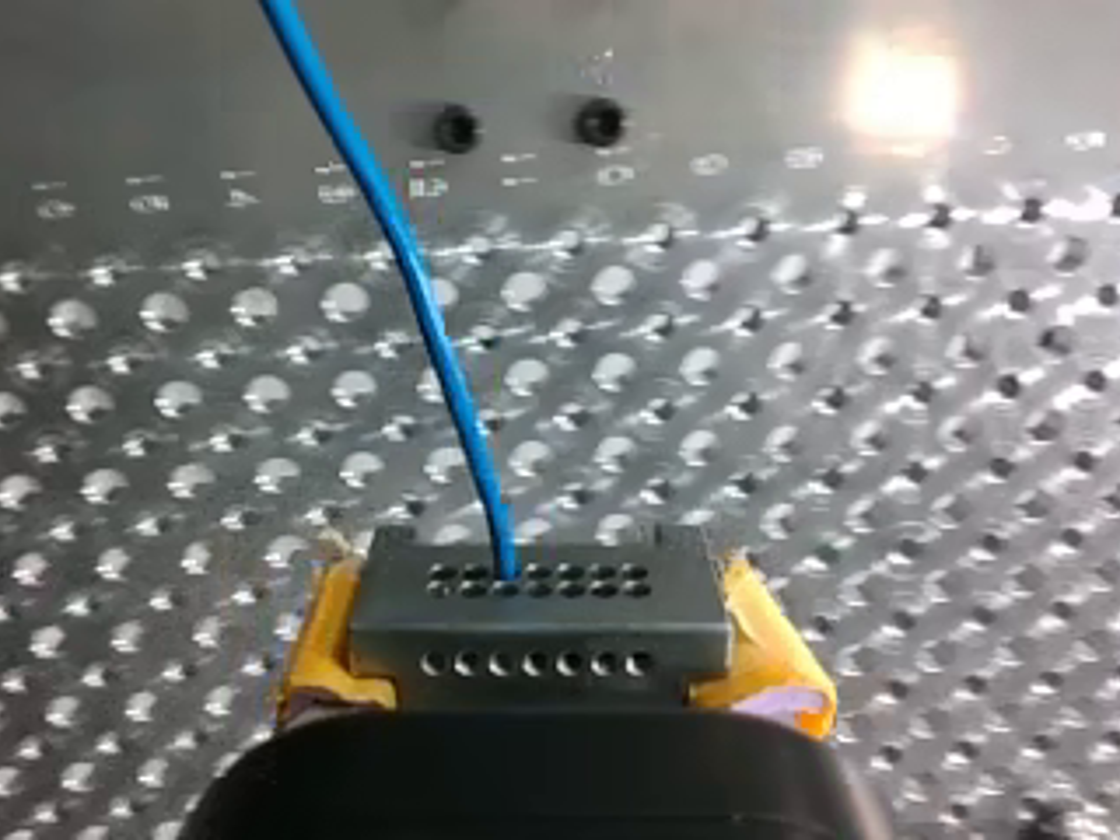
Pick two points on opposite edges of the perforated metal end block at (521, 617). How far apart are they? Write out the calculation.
True size: about 4.0 cm
Edge pixels: (351, 617), (726, 617)
Size in the image = 726 - 351 = 375 px
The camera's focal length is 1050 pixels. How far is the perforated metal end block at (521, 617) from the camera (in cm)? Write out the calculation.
Depth = focal length * true size / size in the image = 1050 * 4.0 / 375 = 11.2 cm
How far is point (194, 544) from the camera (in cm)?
25.3
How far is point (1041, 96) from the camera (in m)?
0.222
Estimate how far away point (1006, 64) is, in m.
0.220
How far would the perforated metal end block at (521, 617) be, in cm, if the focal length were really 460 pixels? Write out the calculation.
Depth = focal length * true size / size in the image = 460 * 4.0 / 375 = 4.9 cm
